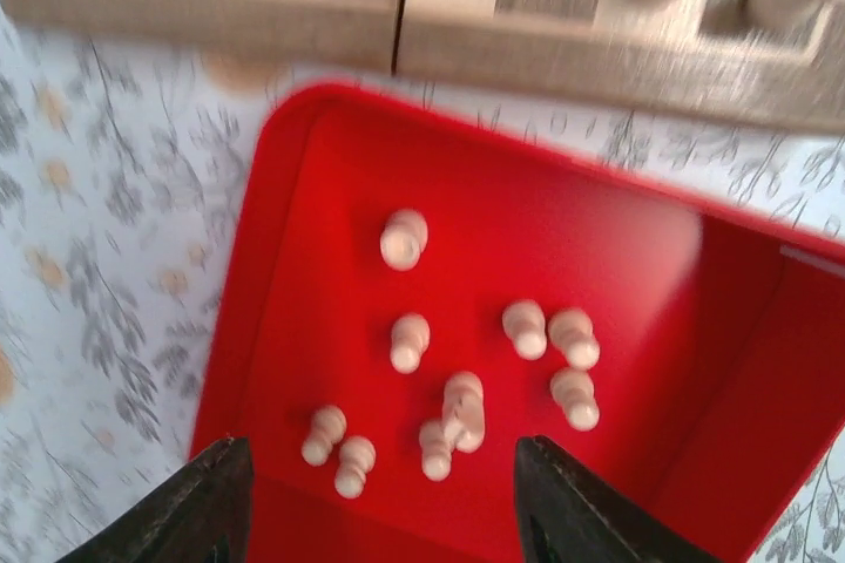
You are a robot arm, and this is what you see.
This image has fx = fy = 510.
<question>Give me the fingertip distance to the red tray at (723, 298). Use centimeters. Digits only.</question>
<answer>16.3</answer>
